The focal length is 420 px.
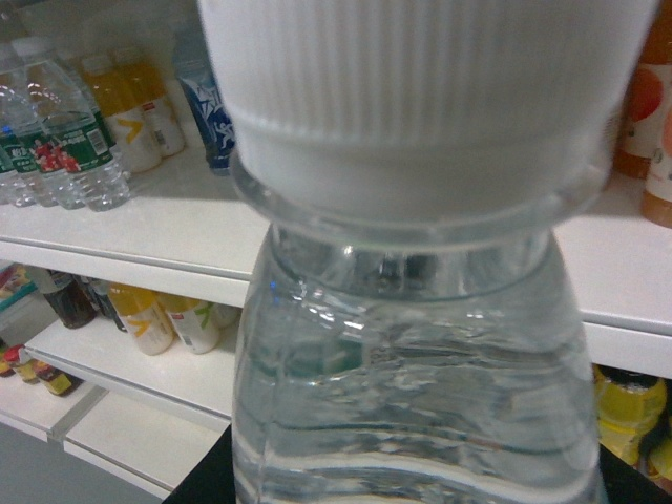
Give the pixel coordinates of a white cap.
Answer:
(420, 95)

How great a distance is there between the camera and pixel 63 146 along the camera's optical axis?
1.792 ft

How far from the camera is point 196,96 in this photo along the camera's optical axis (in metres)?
0.573

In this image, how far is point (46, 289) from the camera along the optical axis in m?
0.837

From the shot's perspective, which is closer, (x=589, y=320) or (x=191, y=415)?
(x=589, y=320)

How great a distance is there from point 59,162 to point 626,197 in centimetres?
70.8

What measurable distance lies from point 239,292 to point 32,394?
1.077 m

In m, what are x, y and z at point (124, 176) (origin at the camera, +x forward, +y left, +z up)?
(0.626, 0.334, 0.127)

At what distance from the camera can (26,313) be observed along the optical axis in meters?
0.952

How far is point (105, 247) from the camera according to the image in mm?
508

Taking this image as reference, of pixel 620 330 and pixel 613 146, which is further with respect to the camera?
pixel 613 146

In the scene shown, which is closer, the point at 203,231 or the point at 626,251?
the point at 626,251

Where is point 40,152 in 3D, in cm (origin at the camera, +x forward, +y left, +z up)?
(57.7, 42.6, 15.2)

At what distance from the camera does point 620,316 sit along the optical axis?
0.278 metres

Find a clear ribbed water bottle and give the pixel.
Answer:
[420, 368]

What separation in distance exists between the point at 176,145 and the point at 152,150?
55 millimetres

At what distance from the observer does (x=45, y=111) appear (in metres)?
0.528

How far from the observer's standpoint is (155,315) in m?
0.748

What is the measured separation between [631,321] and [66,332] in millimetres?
1003
